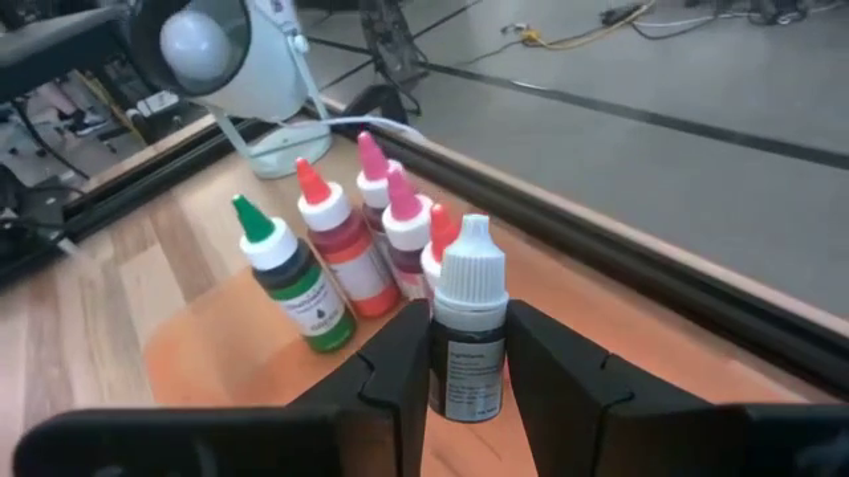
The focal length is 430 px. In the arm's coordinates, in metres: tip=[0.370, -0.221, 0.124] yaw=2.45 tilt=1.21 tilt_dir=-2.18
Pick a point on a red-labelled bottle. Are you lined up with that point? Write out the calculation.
Red-labelled bottle: pixel (340, 237)
Spot straight below the gripper: (467, 314)
Gap right in the image ≈ -0.074 m
Gap up in the image ≈ 0.114 m
Image right, in the arm's axes = (cos(yaw), sin(yaw)) = (cos(2.45), sin(2.45)) = (-0.770, 0.638)
Image up, in the arm's axes = (-sin(yaw), cos(yaw)) = (-0.638, -0.770)
Move = gap right × image right + gap up × image up = -0.074 × (-0.770, 0.638) + 0.114 × (-0.638, -0.770) = (-0.016, -0.135) m
Target = tip + move = (0.370, -0.221) + (-0.016, -0.135) = (0.354, -0.356) m
Length of the move = √((-0.016)² + (-0.135)²) = 0.136 m
Lined up (within 0.02 m)? 0.136 ≥ 0.02, so no
